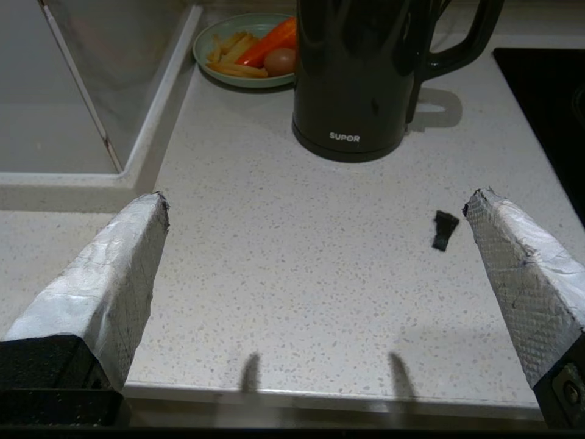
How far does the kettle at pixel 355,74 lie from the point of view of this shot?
378 mm.
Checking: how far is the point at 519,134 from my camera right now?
499 mm.
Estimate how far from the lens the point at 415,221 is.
413 mm.
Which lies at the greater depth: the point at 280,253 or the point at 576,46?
The point at 576,46.
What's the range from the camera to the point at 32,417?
61 mm.
